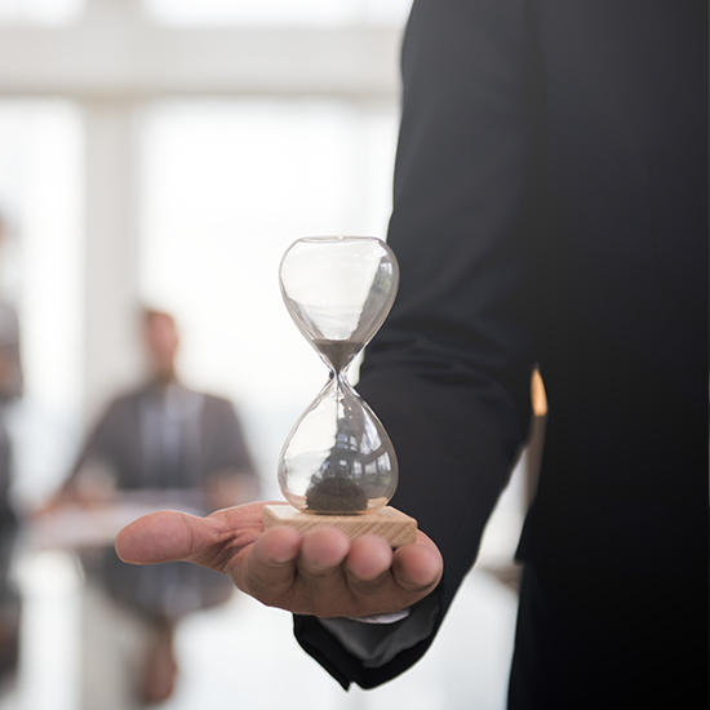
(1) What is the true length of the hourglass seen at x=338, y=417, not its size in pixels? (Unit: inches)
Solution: Roughly 6.2 inches
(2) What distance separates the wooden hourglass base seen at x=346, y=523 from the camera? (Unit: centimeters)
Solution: Roughly 64.5 centimeters
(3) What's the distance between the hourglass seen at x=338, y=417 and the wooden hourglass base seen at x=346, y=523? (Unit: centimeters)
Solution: Roughly 6.4 centimeters
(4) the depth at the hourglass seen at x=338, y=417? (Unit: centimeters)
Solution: Roughly 68.4 centimeters
